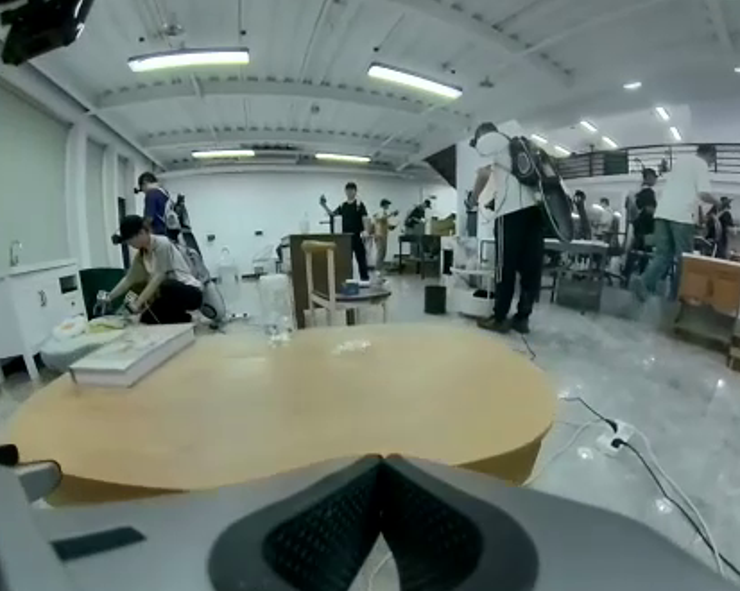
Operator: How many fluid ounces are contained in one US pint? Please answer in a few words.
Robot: 16 fluid ounces
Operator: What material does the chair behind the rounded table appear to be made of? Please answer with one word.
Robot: Wood
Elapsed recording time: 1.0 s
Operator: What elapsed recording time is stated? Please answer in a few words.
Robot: 1.0 s
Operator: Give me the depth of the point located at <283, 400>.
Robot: The point located at <283, 400> sits about 366 mm away.
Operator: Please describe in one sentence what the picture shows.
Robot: The picture shows a large, brightly lit indoor workspace where several people, some wearing headgear and backpacks, are standing or crouching among furniture, with a rounded table in the foreground.
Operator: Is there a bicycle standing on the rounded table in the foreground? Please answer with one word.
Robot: No
